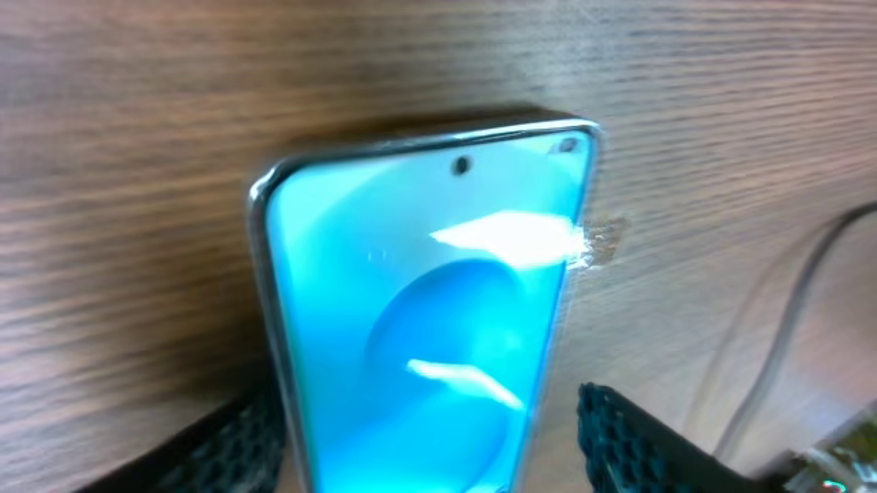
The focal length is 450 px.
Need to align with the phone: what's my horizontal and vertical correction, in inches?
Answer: Left 0.2 inches, up 1.6 inches.
